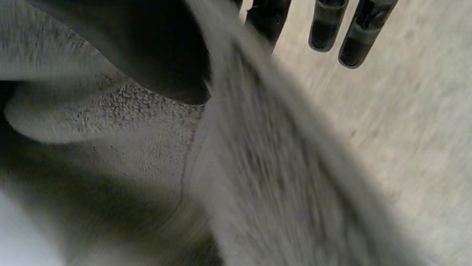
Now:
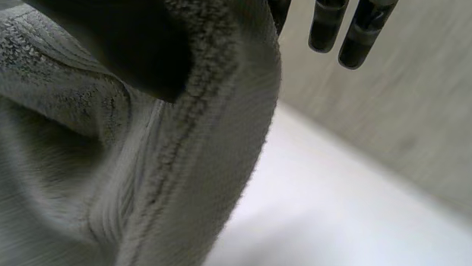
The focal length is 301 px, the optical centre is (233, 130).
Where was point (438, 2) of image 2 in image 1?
[409, 54]
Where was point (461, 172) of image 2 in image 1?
[452, 219]
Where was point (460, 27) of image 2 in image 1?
[432, 77]
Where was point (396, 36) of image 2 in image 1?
[373, 85]
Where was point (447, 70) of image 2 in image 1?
[425, 117]
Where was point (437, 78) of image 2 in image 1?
[417, 125]
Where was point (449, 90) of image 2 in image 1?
[430, 136]
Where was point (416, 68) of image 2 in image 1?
[395, 115]
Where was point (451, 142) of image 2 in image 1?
[438, 189]
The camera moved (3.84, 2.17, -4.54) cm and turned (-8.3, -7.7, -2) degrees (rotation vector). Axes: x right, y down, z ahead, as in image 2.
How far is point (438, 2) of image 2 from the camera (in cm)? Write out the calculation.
Match in image 1: (409, 54)
Lens distortion: small
Corrected for the turn = (409, 54) rotated by (8.3, 7.7, 2) degrees = (483, 3)
Disparity in x = 483 - 438 = 45 px
Pixels from centre = 483 - 233 = 250 px
Depth = (focal length * move right - pixels from centre * move ahead) / disparity = (301 * 3.84 - 250 * (-4.54)) / 45 = (1155.84 - (-1135)) / 45 = 2290.84 / 45 = 50.9 cm
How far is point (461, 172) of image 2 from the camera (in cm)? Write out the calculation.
Match in image 1: (452, 219)
Lens distortion: small
Corrected for the turn = (452, 219) rotated by (8.3, 7.7, 2) degrees = (508, 189)
Disparity in x = 508 - 461 = 47 px
Pixels from centre = 508 - 233 = 275 px
Depth = (focal length * move right - pixels from centre * move ahead) / disparity = (301 * 3.84 - 275 * (-4.54)) / 47 = (1155.84 - (-1248.5)) / 47 = 2404.34 / 47 = 51.2 cm
